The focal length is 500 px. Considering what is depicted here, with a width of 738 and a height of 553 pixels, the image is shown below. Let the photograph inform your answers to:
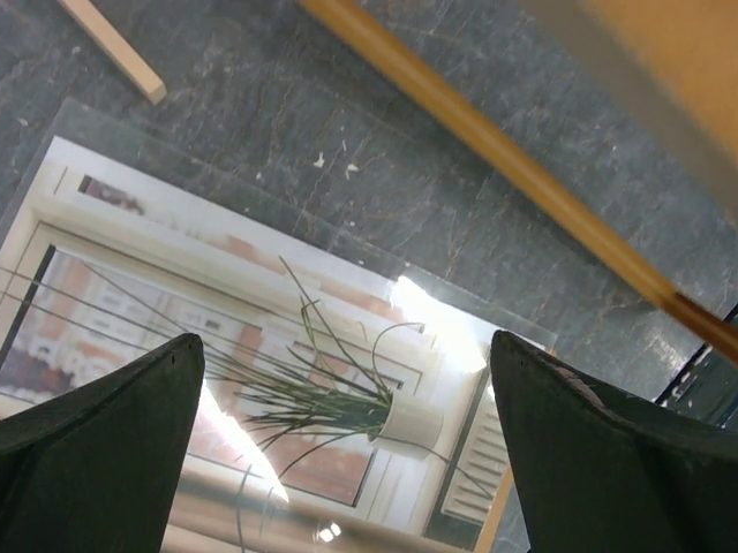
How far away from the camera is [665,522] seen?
6.7 cm

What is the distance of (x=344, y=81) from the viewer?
0.37 metres

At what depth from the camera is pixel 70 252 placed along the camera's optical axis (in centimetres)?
32.1

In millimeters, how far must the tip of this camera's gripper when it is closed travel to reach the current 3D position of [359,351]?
229

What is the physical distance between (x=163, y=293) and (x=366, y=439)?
183mm

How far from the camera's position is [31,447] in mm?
67

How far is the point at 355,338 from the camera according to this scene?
374 millimetres

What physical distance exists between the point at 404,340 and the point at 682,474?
32.2 centimetres

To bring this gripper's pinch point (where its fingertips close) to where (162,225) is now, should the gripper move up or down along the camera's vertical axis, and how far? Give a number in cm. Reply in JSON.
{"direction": "up", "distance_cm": 5.4}

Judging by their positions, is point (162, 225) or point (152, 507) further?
point (162, 225)

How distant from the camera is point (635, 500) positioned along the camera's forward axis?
0.243 ft

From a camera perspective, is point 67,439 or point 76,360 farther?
point 76,360

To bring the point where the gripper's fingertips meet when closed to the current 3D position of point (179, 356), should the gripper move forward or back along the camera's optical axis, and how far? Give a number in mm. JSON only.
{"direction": "back", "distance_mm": 25}

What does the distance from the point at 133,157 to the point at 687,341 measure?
1.595 feet

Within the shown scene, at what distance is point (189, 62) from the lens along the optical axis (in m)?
0.34

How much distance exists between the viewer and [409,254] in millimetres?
389

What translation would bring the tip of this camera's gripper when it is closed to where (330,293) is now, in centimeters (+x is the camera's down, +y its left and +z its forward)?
(-0.7, 2.1, 21.9)

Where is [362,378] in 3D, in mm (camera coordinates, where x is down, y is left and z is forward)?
(77, 5, 375)

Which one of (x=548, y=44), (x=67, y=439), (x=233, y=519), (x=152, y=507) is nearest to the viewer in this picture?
(x=67, y=439)

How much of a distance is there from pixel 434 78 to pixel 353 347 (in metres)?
0.21

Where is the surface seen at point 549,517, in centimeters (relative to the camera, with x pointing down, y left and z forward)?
(5.1, -3.8, 10.5)

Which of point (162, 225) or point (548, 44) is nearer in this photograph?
point (162, 225)

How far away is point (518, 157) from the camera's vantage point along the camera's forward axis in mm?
397

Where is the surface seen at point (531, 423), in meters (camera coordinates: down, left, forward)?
(0.034, -0.037, 0.115)

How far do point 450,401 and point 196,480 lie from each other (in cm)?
19.7

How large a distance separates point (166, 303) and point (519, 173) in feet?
0.93

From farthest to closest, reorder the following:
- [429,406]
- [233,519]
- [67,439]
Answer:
[429,406] > [233,519] > [67,439]
